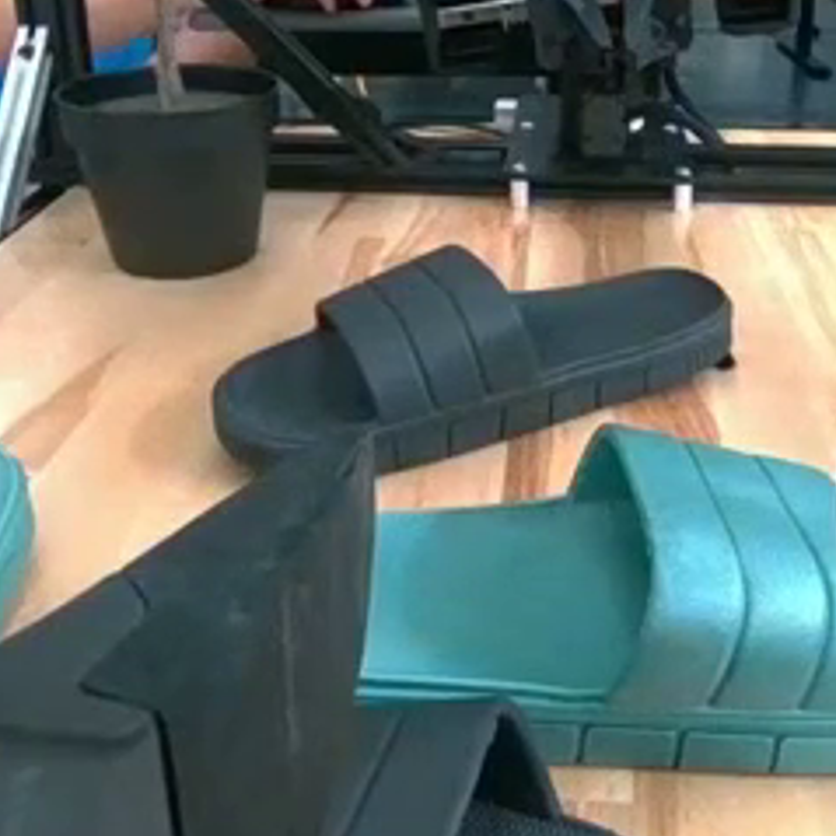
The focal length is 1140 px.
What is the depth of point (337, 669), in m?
0.089
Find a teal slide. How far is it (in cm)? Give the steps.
Location: (582, 578)
Endpoints: (632, 764), (648, 435)
Apparent size = √((648 - 632)² + (764 - 435)²) = 329 px
Physical size ≈ 9.1 cm
Depth = focal length × physical size / apparent size = 1140 × 9.1 / 329 = 31.5 cm
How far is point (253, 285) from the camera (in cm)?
62.3
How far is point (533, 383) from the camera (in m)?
0.465
